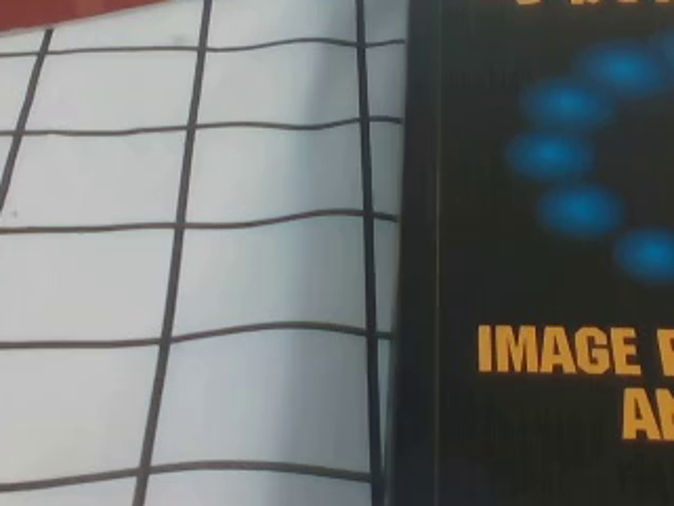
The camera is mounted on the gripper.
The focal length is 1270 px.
the book located at (649, 229) depth (cm) = 26.2
pixel (194, 341) depth (cm) = 28.8
pixel (603, 353) depth (cm) = 23.7
pixel (630, 213) depth (cm) = 26.6
pixel (557, 250) depth (cm) = 25.9
pixel (313, 381) depth (cm) = 27.8
pixel (13, 429) z distance from camera (cm) = 27.1
measured depth of pixel (68, 439) (cm) = 26.9
